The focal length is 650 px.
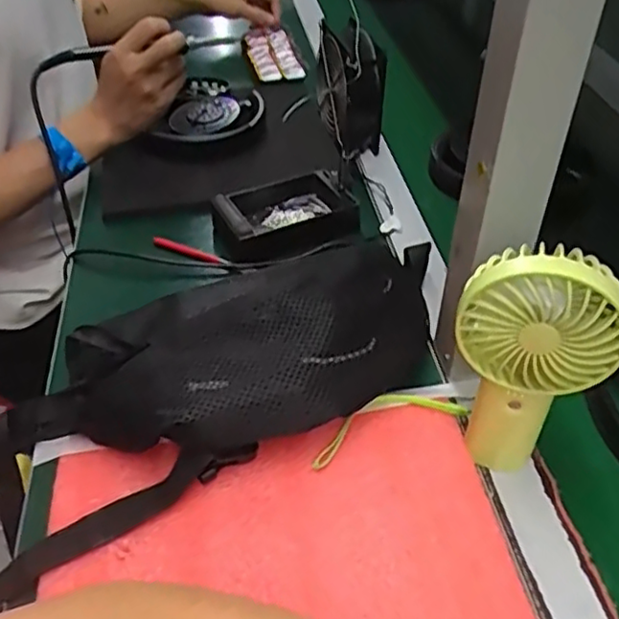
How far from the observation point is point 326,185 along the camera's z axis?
2.228 ft

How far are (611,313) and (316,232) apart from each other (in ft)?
1.060

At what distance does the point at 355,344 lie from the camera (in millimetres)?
484

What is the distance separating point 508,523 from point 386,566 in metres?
0.086

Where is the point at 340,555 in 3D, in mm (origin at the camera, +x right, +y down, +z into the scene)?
(18, 145, 386)

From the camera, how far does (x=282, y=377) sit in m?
0.424

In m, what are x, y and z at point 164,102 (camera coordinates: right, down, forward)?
(-0.159, -0.227, 0.716)

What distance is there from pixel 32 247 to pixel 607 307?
0.713 meters

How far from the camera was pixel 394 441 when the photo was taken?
0.444 m

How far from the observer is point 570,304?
33.4 cm

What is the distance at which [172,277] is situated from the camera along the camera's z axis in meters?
0.595

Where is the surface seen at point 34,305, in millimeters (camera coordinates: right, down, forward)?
(-333, -5, 792)

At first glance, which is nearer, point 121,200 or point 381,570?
point 381,570

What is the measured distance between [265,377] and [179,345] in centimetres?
7.7

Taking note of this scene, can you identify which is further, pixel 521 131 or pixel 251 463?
pixel 251 463

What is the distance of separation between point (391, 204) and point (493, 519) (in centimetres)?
34.9

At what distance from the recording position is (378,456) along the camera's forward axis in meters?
0.434

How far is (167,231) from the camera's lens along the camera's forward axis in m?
0.661

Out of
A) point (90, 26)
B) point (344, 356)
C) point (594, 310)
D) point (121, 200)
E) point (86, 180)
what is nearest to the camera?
point (594, 310)

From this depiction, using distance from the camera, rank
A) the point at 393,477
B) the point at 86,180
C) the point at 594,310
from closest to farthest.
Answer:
the point at 594,310 < the point at 393,477 < the point at 86,180

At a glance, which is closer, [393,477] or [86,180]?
[393,477]

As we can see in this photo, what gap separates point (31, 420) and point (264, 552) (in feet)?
0.656

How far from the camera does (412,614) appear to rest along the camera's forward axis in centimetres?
35.9
